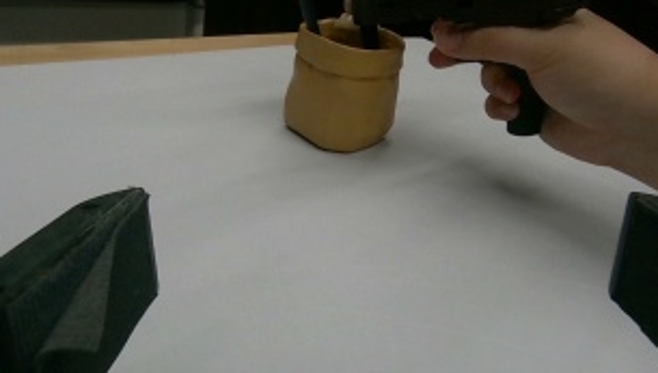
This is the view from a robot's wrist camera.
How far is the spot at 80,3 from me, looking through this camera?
In camera coordinates, the spot at 80,3 has a depth of 1542mm.
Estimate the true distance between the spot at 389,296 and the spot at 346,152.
The distance of the spot at 389,296 from the spot at 346,152 is about 140mm.
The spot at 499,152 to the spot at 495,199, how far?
Measured in 3D, the distance from the spot at 499,152 to the spot at 495,199 is 85mm.
